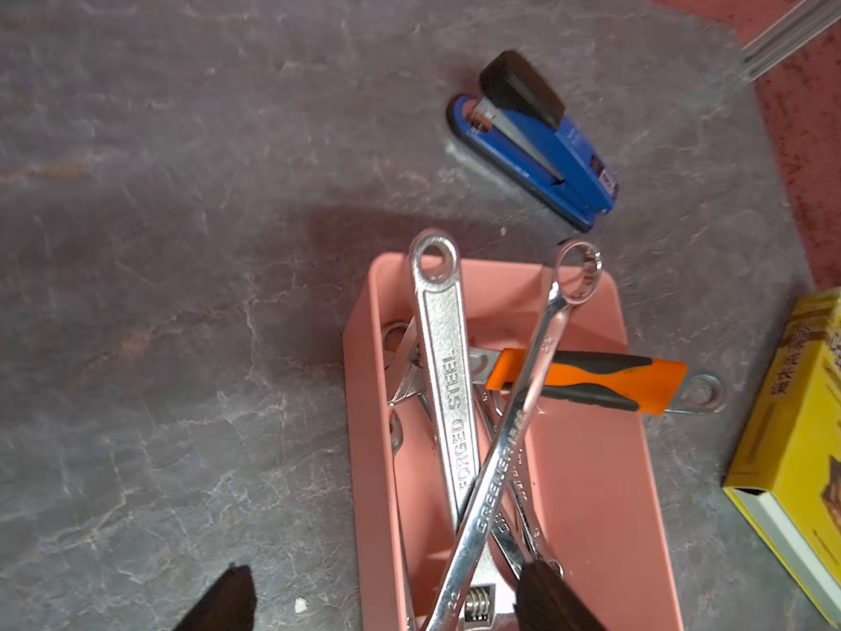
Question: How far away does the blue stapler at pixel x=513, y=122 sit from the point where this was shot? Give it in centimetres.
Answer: 31.0 centimetres

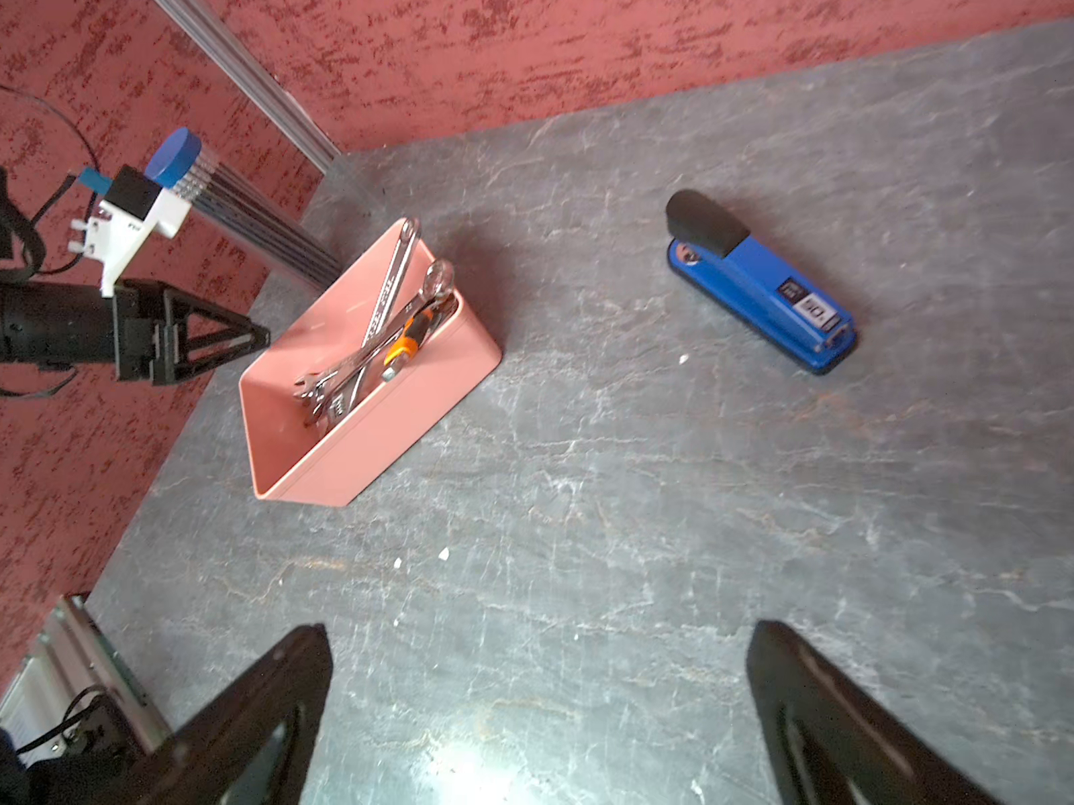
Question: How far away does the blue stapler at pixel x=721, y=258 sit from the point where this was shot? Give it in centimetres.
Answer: 31.1 centimetres

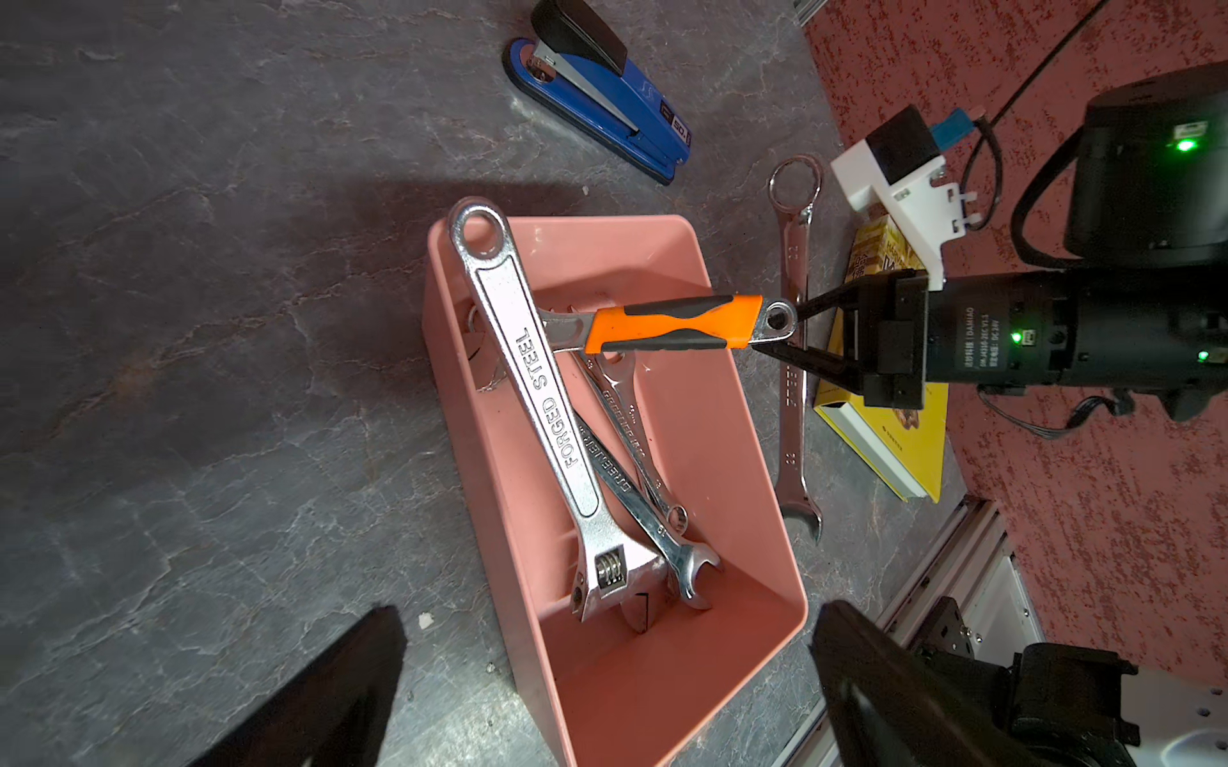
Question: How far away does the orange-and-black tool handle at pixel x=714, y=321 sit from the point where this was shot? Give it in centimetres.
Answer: 24.1 centimetres

